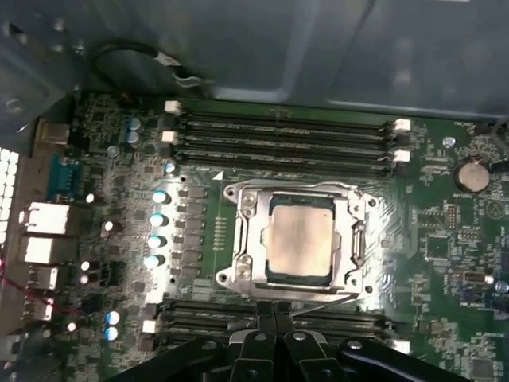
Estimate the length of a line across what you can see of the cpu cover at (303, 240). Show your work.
True size ≈ 8.3 cm
Edges: (235, 235), (365, 245)
Size in the image = √((365 − 235)² + (245 − 235)²) = 130 px
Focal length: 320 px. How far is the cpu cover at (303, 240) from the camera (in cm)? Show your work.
Distance from the camera = focal length × true size ÷ size in the image = 320 × 8.3 ÷ 130 = 20.4 cm
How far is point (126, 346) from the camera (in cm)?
19.6
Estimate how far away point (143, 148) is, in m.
0.212
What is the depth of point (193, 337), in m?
0.192
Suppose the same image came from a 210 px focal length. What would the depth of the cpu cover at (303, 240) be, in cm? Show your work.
Distance from the camera = focal length × true size ÷ size in the image = 210 × 8.3 ÷ 130 = 13.4 cm
